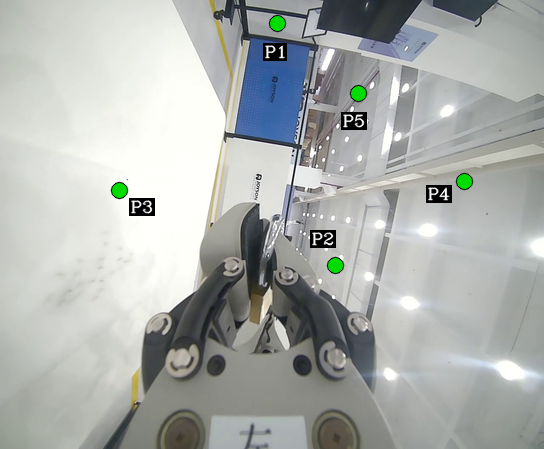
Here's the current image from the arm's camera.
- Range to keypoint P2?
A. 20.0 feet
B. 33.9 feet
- B
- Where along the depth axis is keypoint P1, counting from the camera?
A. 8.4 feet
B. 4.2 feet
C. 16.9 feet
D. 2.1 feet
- A
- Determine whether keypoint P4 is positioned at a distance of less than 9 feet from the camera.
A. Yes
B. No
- B
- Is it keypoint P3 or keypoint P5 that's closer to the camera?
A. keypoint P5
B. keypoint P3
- B
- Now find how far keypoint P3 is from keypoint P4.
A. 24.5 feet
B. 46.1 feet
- A
